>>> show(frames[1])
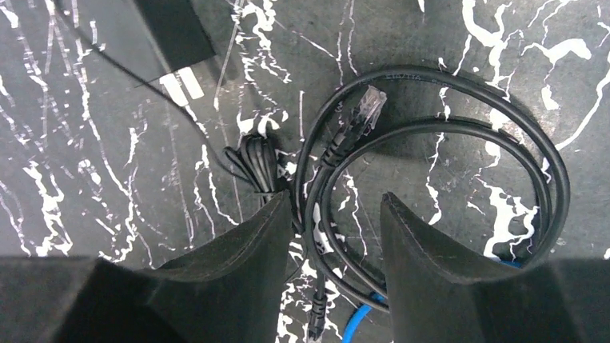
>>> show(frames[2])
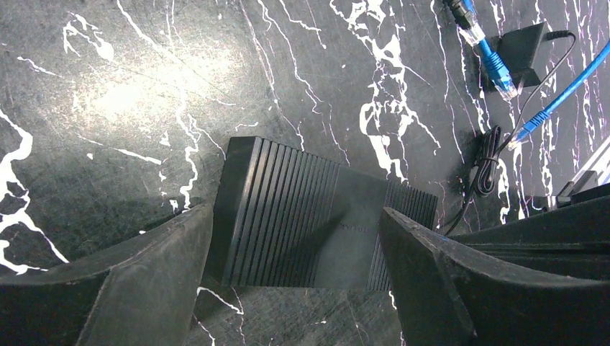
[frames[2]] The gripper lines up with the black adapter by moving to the right.
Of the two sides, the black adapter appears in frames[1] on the left.
